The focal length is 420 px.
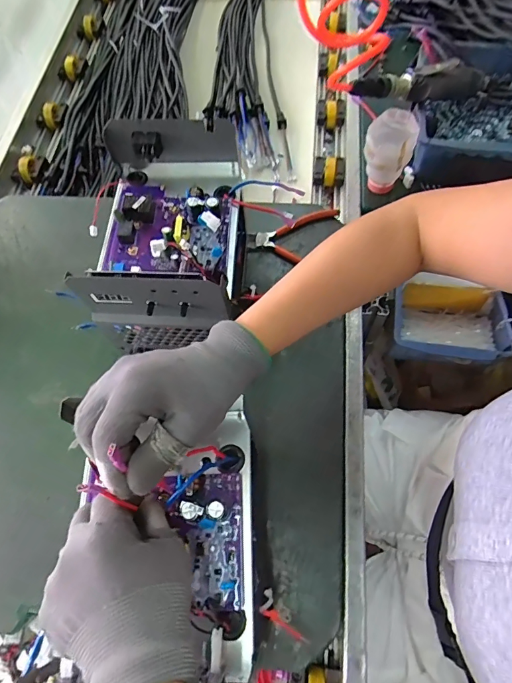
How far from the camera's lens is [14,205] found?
686 millimetres

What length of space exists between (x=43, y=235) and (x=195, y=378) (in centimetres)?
51.7

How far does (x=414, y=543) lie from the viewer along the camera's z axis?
1.637ft

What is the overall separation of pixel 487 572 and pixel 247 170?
72.0 centimetres

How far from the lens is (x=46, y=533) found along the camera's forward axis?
0.486m

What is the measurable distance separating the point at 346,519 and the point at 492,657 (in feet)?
0.816

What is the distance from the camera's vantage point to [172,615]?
0.242 metres

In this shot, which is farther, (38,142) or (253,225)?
(38,142)

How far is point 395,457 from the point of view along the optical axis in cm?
59.0

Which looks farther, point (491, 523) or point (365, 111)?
point (365, 111)

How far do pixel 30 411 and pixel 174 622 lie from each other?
0.398 metres

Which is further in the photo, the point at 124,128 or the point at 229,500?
the point at 124,128

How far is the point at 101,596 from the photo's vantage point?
0.782 feet

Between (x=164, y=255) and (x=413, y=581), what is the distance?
0.470m

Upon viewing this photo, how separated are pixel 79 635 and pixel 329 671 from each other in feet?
1.038

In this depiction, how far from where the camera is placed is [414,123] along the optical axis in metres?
0.569

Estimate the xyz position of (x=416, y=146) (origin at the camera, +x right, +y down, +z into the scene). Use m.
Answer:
(0.225, -0.273, 0.584)

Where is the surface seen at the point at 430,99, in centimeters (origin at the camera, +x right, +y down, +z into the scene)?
(26.2, -36.3, 62.5)

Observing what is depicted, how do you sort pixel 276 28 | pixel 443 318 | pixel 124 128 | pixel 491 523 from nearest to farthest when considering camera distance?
1. pixel 491 523
2. pixel 124 128
3. pixel 443 318
4. pixel 276 28

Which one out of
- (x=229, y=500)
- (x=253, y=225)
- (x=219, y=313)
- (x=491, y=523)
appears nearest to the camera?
(x=491, y=523)

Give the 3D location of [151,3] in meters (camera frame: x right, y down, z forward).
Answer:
(-0.247, -0.799, 0.986)

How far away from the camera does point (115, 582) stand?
24.2cm

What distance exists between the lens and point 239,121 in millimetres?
819
